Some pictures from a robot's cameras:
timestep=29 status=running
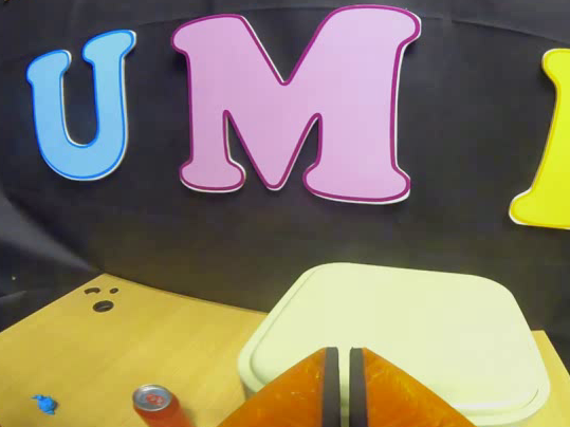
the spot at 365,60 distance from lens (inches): 15
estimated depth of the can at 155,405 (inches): 13
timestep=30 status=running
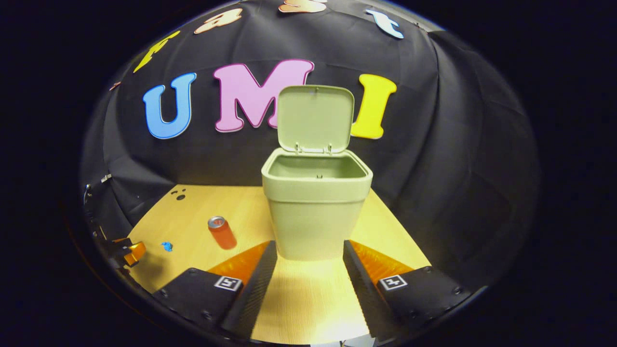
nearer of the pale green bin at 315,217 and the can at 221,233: pale green bin
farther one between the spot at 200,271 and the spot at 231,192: spot at 231,192
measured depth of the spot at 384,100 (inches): 19
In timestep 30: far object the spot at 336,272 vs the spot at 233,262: spot at 336,272
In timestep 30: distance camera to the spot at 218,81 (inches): 15
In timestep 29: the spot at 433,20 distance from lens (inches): 13
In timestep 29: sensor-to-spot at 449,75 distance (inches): 14
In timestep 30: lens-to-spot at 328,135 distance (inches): 15
